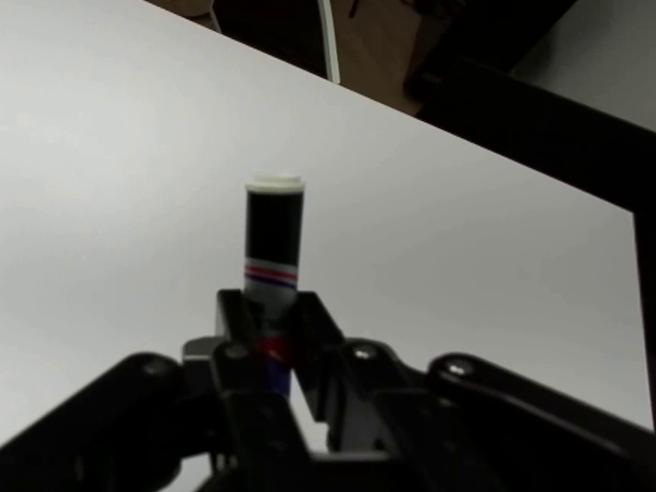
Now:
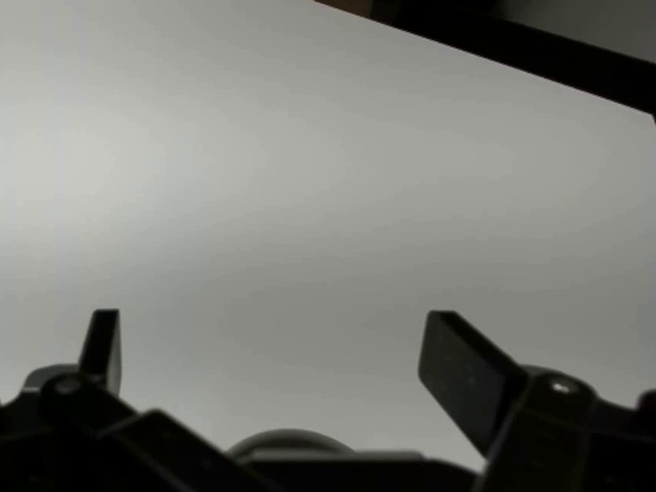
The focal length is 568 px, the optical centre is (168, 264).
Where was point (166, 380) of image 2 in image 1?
hidden
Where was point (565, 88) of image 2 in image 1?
[545, 178]
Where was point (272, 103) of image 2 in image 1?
[238, 182]
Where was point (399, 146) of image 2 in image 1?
[355, 233]
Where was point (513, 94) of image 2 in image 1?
[488, 183]
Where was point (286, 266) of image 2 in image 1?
hidden
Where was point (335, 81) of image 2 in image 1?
[306, 161]
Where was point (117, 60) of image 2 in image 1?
[95, 130]
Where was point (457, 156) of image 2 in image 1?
[412, 248]
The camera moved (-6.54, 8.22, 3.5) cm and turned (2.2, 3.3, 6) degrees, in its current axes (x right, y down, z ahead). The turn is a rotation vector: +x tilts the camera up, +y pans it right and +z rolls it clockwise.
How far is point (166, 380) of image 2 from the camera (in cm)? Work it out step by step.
Same point in image 1: hidden, so can't triangulate
Depth ≈ 34.4 cm
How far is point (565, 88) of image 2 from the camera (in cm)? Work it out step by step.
Same point in image 1: (545, 178)
Lens distortion: small
With the camera's turn undone = (545, 178) rotated by (-2.2, -3.3, -6) degrees = (488, 167)
Parallax in y = 167 - 88 = 79 px
Pixels from centre = 167 - 264 = -97 px
Depth = (focal length * move down - pixels from centre * move ahead) / parallax = (568 * 8.22 - (-97) * 3.5) / 79 = (4668.96 - (-339.5)) / 79 = 5008.46 / 79 = 63.4 cm
